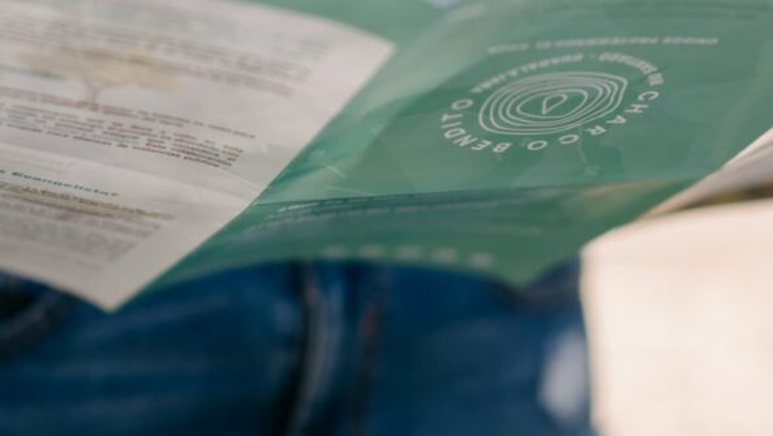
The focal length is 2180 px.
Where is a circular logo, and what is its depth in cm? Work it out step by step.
Position in the image: (553, 103)
Opposite edges: (439, 127), (664, 80)
Apparent size = sqrt((664 - 439)^2 + (127 - 80)^2) = 230 px
Physical size: about 7.6 cm
Depth = focal length * physical size / apparent size = 2180 * 7.6 / 230 = 72.0 cm
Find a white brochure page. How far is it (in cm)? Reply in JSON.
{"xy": [48, 110], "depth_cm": 69.7}
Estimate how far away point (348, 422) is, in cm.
88.1
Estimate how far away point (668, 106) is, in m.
0.720
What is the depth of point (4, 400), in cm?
83.4
